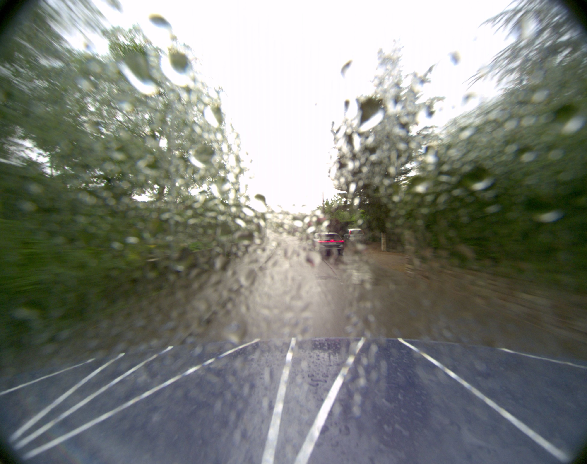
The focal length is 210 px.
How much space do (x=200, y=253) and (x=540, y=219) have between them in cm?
856

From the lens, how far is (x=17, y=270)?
10.1ft

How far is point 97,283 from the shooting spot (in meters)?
3.48

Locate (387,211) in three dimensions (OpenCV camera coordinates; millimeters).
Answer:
(6424, -1563, 14316)

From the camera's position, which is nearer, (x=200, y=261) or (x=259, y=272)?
(x=200, y=261)

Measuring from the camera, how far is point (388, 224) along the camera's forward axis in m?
14.5

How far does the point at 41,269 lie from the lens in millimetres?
2929

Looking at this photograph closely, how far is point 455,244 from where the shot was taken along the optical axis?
454 cm

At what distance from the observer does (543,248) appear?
116 inches

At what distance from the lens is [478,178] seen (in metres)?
3.38

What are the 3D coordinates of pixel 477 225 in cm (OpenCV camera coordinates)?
(345, -16, 390)

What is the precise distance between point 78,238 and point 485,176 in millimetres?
8557

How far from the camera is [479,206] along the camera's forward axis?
366 cm

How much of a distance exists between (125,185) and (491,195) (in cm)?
2737

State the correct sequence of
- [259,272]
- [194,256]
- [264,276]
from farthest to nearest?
[259,272], [264,276], [194,256]

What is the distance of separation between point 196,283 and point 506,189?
7452 millimetres

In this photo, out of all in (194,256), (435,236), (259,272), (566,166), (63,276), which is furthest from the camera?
(259,272)

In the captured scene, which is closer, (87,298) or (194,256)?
(87,298)

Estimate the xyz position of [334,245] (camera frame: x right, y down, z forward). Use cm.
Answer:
(252, 67, 1300)

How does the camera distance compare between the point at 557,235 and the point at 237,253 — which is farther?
the point at 237,253

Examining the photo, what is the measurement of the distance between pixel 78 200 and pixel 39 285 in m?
3.90

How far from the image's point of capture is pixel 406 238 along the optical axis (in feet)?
21.6

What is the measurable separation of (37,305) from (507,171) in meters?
6.83
